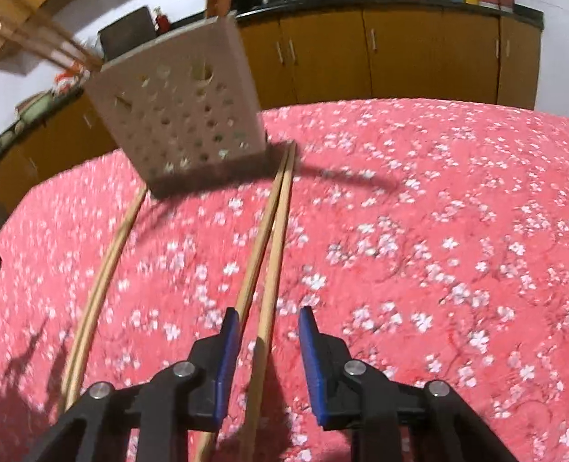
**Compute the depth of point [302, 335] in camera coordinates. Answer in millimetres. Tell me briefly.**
Point [302, 335] sits 110 mm from the camera.

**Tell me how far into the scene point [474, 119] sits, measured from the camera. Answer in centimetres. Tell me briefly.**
From where the picture was taken, point [474, 119] is about 27.2 cm away.

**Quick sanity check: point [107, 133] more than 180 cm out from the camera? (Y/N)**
N.

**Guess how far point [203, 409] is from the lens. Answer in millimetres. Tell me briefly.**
Point [203, 409] is at a depth of 64 mm.

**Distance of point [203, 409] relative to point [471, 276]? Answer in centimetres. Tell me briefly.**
Point [471, 276] and point [203, 409] are 16.0 cm apart.

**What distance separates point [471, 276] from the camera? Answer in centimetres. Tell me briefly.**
Relative to the camera, point [471, 276] sits at a depth of 14.3 cm.

